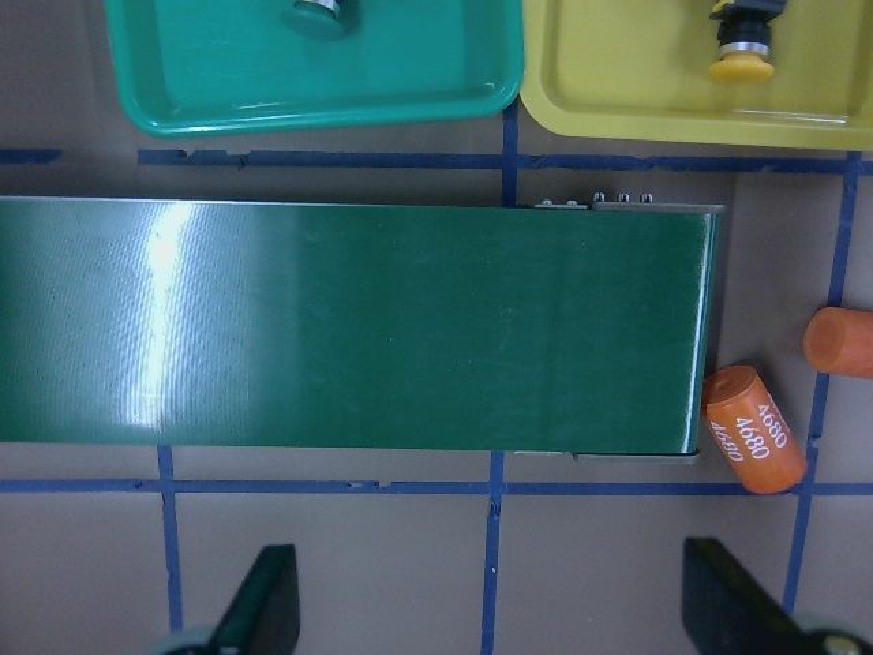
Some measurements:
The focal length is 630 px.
<question>distance from fingertips to the smooth orange plastic cylinder @ column 750, row 430 (centimetres)? Return JSON.</question>
<answer>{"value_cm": 33.1}</answer>
